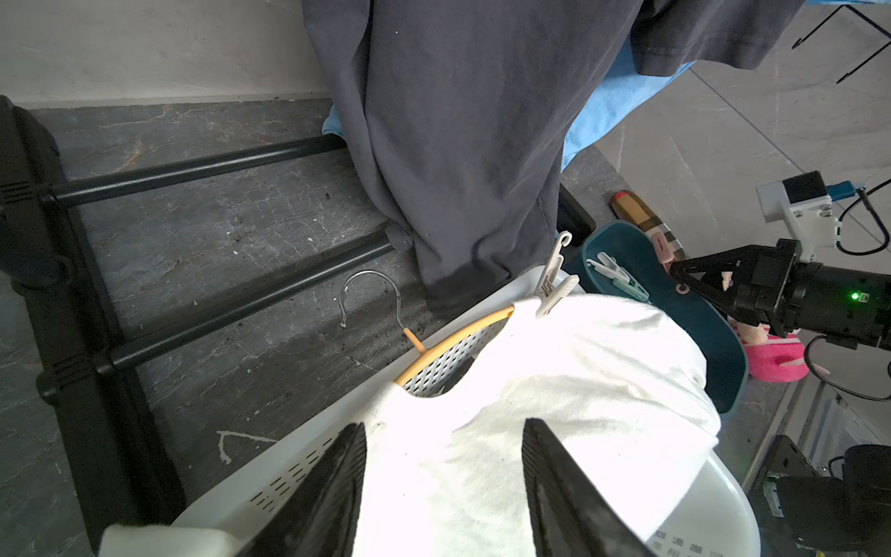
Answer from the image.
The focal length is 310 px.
**Question:** How far must the jaws travel forward to reach the level of the clipped clothespin at pixel (555,289)?
**Answer:** Approximately 15.4 centimetres.

**Question:** Is the clipped clothespin at pixel (555,289) on the gripper's right or left side?
**Answer:** Right.

